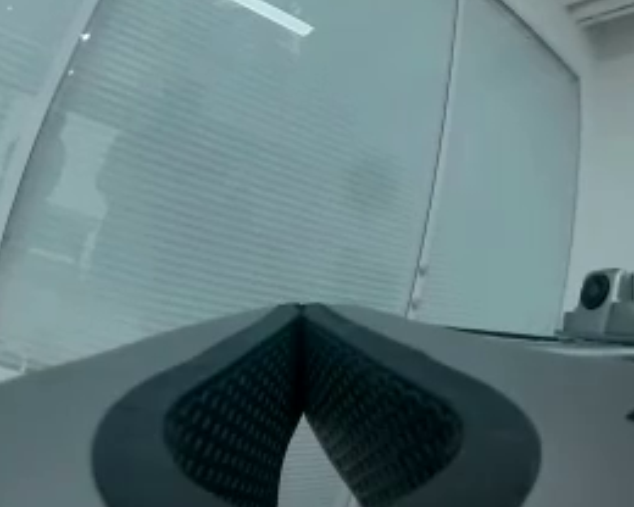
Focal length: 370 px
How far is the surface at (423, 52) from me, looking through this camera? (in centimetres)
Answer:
It's about 104.3 cm away.
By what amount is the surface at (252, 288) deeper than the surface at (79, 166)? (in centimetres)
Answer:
23.1 cm farther.
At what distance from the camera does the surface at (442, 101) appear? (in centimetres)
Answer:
That's 110.6 cm.
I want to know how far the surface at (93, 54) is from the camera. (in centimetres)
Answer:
Close to 61.7 cm.
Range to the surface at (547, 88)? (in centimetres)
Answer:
The depth is 145.1 cm.
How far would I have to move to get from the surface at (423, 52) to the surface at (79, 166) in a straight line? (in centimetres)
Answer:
Close to 104.7 cm.
